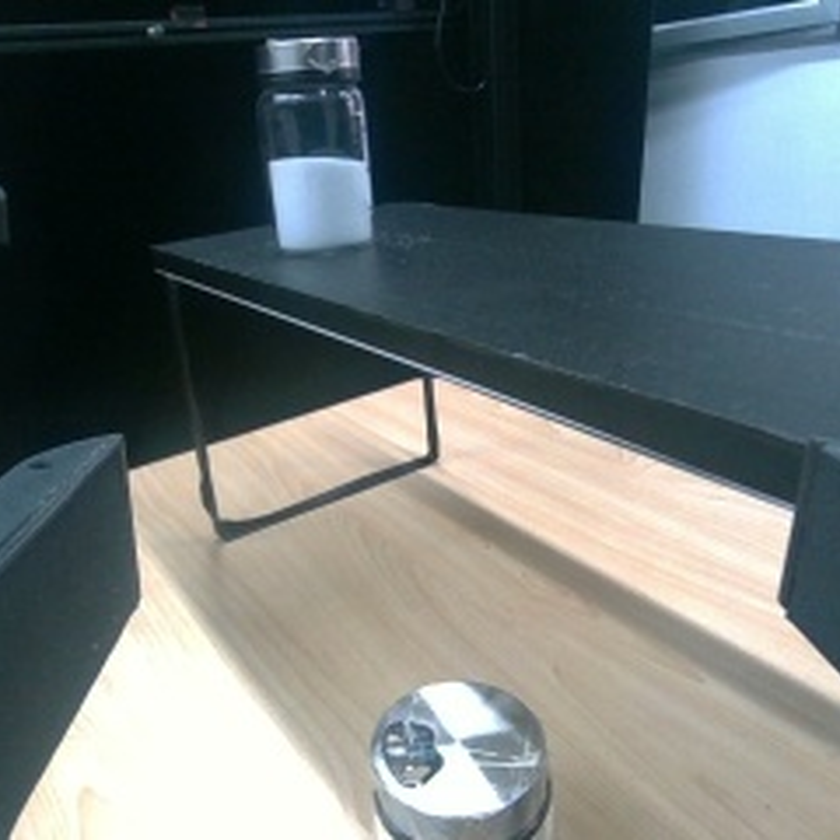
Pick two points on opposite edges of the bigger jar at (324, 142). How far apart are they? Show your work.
Physical size ≈ 6.4 cm
Edges: (264, 147), (365, 139)
Apparent size = sqrt((365 - 264)^2 + (147 - 139)^2) = 101 px
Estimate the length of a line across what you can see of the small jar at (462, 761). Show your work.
Physical size ≈ 6.2 cm
Edges: (372, 761), (547, 761)
Apparent size = 547 - 372 = 175 px
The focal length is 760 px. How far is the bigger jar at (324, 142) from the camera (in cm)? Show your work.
Depth = focal length * physical size / apparent size = 760 * 6.4 / 101 = 48.2 cm
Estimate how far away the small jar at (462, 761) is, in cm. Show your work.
Depth = focal length * physical size / apparent size = 760 * 6.2 / 175 = 26.9 cm
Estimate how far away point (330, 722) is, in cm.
44.9
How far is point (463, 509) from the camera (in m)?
0.69
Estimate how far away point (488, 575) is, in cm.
58.3
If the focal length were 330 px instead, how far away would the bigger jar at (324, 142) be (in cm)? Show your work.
Depth = focal length * physical size / apparent size = 330 * 6.4 / 101 = 20.9 cm
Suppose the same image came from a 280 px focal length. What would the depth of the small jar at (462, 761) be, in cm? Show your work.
Depth = focal length * physical size / apparent size = 280 * 6.2 / 175 = 9.9 cm
